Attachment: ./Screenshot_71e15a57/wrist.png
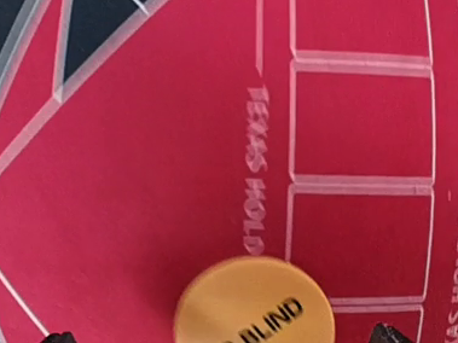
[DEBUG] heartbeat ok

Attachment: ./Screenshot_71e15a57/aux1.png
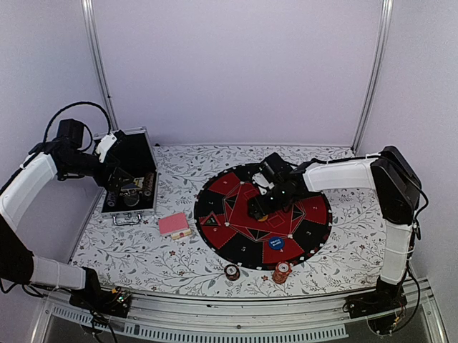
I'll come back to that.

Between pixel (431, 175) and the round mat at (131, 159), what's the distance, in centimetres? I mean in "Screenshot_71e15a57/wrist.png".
9
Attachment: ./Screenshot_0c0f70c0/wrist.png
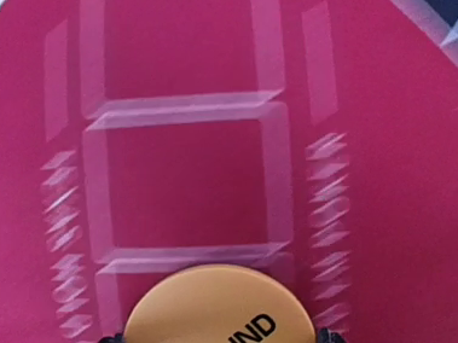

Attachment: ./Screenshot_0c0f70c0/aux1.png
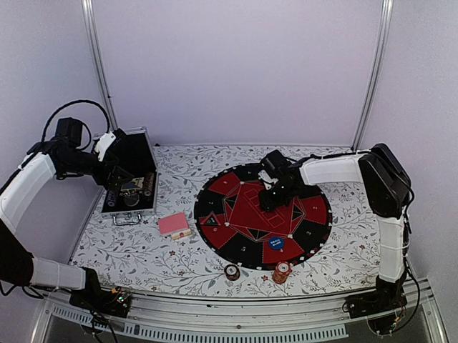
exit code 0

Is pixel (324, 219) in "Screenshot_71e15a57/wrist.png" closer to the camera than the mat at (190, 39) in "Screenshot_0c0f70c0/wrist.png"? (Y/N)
N
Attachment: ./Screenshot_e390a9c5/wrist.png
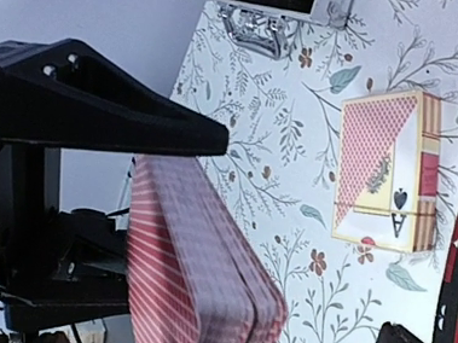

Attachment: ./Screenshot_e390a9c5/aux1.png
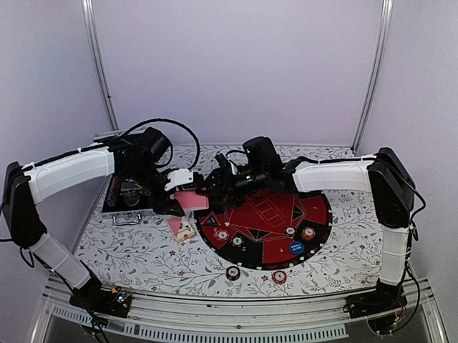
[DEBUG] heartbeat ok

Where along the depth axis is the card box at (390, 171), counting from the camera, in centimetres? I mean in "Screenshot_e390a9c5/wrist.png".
22
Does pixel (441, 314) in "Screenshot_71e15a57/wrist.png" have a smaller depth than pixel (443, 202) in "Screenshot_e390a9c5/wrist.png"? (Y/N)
Y
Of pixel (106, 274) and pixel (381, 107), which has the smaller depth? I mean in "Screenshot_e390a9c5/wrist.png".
pixel (106, 274)
